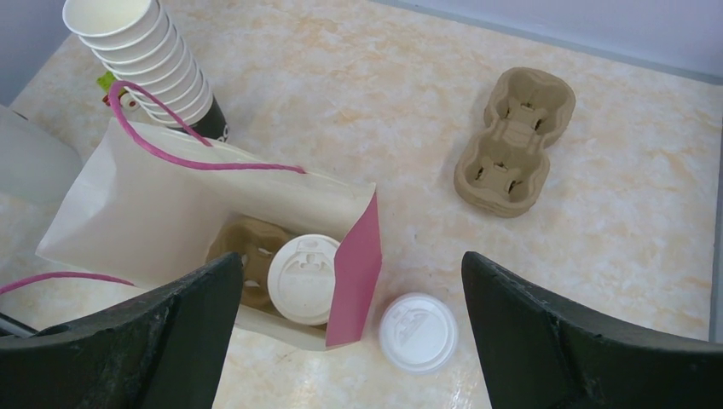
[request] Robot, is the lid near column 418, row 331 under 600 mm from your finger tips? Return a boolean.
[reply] True
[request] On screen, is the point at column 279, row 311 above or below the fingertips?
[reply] Below.
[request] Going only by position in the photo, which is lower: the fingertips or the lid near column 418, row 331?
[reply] The lid near column 418, row 331.
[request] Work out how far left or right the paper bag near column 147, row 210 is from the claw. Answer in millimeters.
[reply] Left: 186 mm.
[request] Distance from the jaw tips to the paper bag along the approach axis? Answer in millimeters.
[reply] 127 mm.
